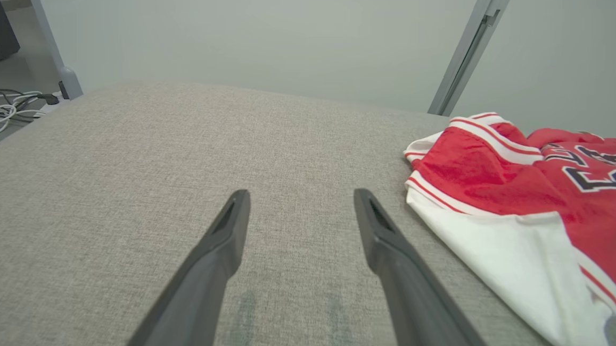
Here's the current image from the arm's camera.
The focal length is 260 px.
The range from the camera to the point at (86,36) is 0.623 meters.
The offset in depth of the point at (163,161) relative to the point at (386,271) is 0.151 meters.
Relative to the camera, the point at (240,179) sits at a depth of 0.215 meters.
